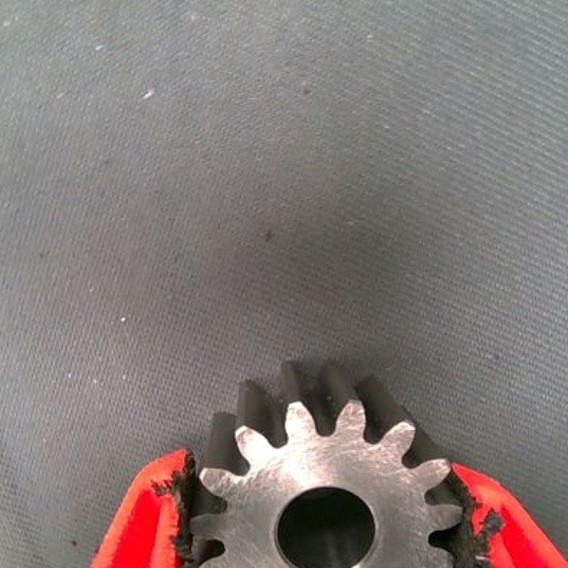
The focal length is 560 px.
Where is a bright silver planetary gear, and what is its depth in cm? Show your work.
Position in the image: (327, 522)
Edges: (205, 486), (446, 528)
Apparent size = sqrt((446 - 205)**2 + (528 - 486)**2) = 245 px
Actual size ~ 3.6 cm
Depth = focal length * actual size / apparent size = 560 * 3.6 / 245 = 8.2 cm
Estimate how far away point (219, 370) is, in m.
0.102
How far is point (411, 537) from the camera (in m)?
0.081
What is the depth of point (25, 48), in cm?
9.1
